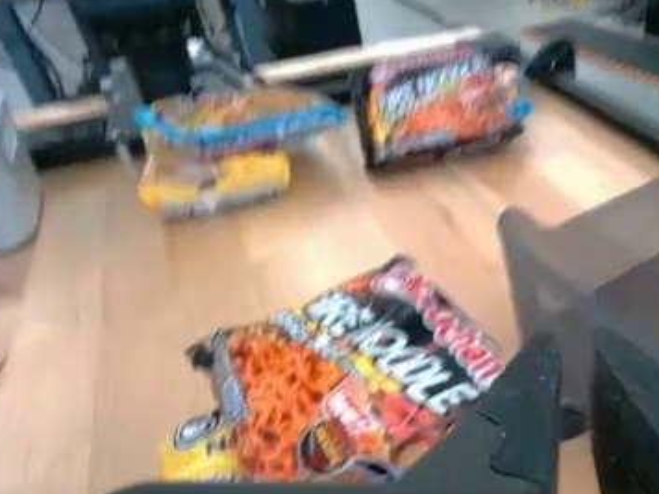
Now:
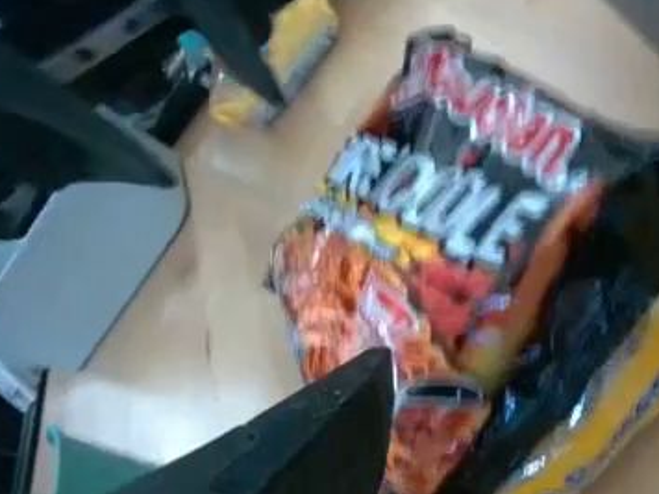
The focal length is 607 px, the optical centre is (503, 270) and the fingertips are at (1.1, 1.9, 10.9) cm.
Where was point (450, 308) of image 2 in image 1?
[401, 425]
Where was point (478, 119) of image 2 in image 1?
[441, 330]
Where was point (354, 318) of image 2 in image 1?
[317, 405]
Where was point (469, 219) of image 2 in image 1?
[426, 382]
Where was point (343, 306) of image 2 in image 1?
[308, 395]
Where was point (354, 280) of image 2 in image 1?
[324, 383]
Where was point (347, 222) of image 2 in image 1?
[318, 344]
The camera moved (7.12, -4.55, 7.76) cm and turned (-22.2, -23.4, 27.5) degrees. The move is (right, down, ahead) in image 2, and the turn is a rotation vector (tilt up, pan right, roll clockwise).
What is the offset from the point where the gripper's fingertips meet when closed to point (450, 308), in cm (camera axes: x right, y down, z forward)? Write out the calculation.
In image 1: (401, 425)
Lens distortion: small
Corrected for the turn = (401, 425) rotated by (22.2, 23.4, -27.5) degrees = (673, 162)
Shift in x = 673 - 450 = 223 px
Pixels from centre = 673 - 503 = 170 px
Depth = (focal length × move right - pixels from centre × move ahead) / shift = (607 × 7.12 - 170 × 7.76) / 223 = (4321.84 - 1319.2) / 223 = 3002.64 / 223 = 13.5 cm
Right of the camera = (x - centre x) × depth / focal length = (450 - 503) × 13.5 / 607 = -1.2 cm
Down from the camera = (y - centre y) × depth / focal length = (308 - 270) × 13.5 / 607 = 0.8 cm
From the fingertips = (right, down, depth) - fingertips = (-1.2, 0.8, 13.5) - (1.1, 1.9, 10.9) = (-2.3, -1.1, 2.6) cm
Is that point where the fingertips would close? no
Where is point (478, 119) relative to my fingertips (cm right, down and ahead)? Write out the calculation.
In image 1: (441, 330)
Lens distortion: small
Corrected for the turn = (441, 330) rotated by (22.2, 23.4, -27.5) degrees = (669, 53)
Shift in x = 669 - 478 = 191 px
Pixels from centre = 669 - 503 = 166 px
Depth = (focal length × move right - pixels from centre × move ahead) / shift = (607 × 7.12 - 166 × 7.76) / 191 = (4321.84 - 1288.16) / 191 = 3033.68 / 191 = 15.9 cm
Right of the camera = (x - centre x) × depth / focal length = (478 - 503) × 15.9 / 607 = -0.7 cm
Down from the camera = (y - centre y) × depth / focal length = (119 - 270) × 15.9 / 607 = -4.0 cm
From the fingertips = (right, down, depth) - fingertips = (-0.7, -4.0, 15.9) - (1.1, 1.9, 10.9) = (-1.8, -5.9, 5.0) cm
Is that point where the fingertips would close? no
